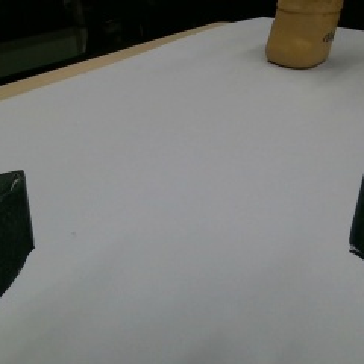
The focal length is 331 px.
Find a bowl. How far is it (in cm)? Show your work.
Position in the image: (303, 35)
Opposite edges: (273, 23), (332, 38)
Span in the image = √((332 − 273)² + (38 − 23)²) = 61 px
True span ≈ 6.8 cm
Distance from the camera = focal length × true span ÷ span in the image = 331 × 6.8 ÷ 61 = 36.9 cm
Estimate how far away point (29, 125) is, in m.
0.30
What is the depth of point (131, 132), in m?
0.28
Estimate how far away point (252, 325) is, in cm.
14.5
